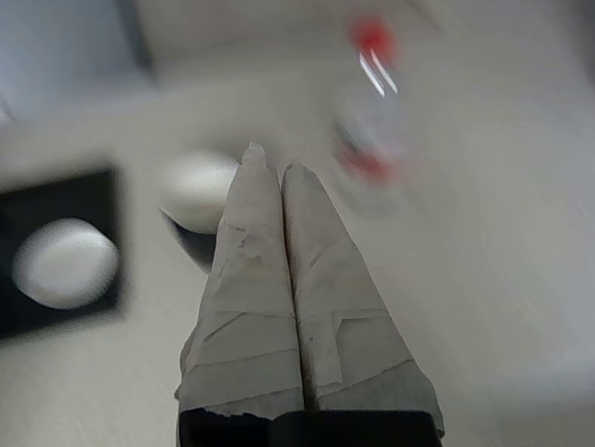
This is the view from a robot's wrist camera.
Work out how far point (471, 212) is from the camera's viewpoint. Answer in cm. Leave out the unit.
54.3
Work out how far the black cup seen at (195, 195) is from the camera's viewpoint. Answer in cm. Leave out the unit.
49.2
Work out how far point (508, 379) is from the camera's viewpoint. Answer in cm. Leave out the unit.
42.9
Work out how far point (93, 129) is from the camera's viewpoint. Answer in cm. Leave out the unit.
65.7
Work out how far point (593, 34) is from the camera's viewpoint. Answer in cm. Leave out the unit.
73.9
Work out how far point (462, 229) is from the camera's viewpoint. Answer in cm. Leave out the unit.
52.9
